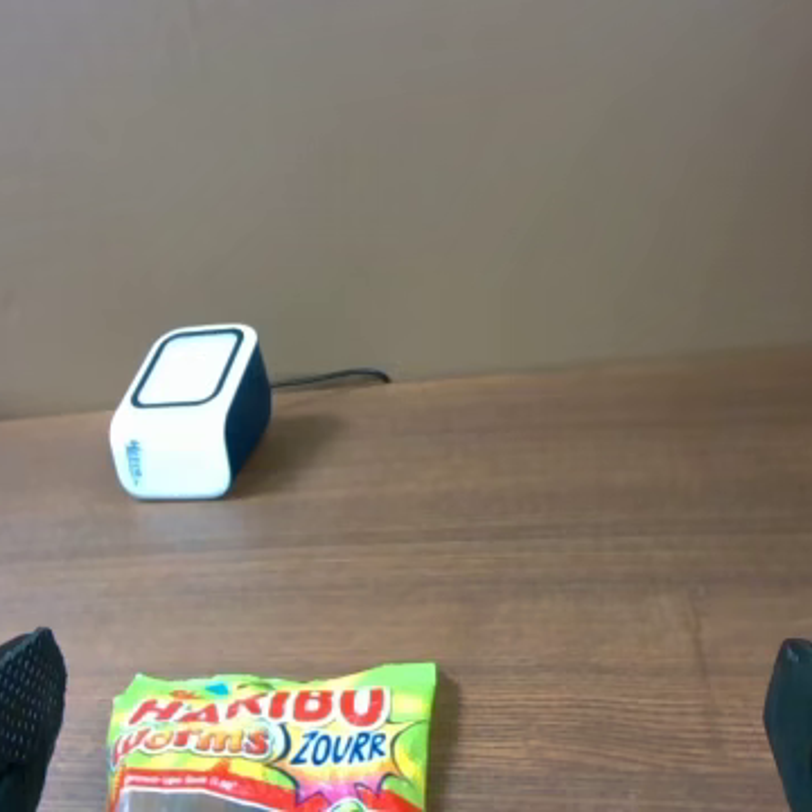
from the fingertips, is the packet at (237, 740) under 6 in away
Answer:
No.
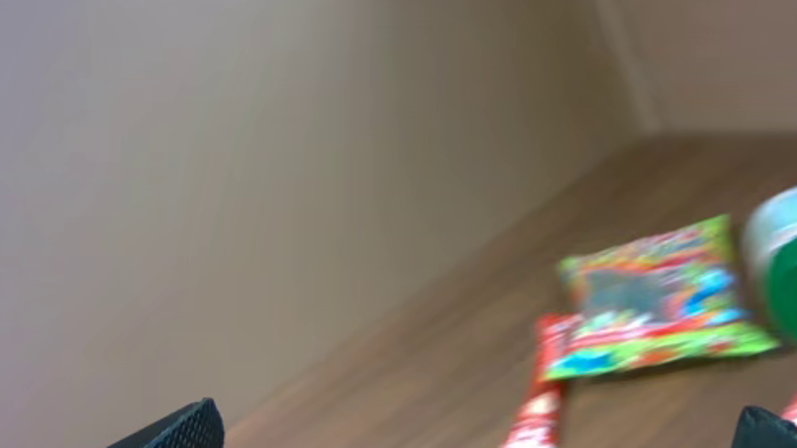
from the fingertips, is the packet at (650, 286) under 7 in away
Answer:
No.
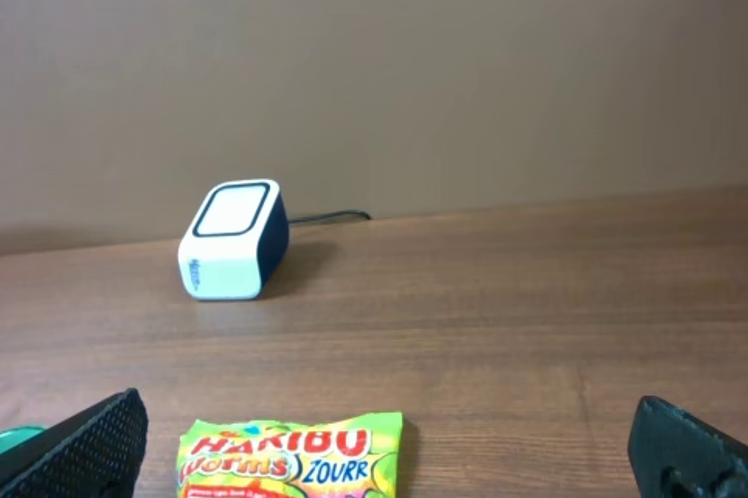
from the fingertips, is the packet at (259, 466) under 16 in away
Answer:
Yes.
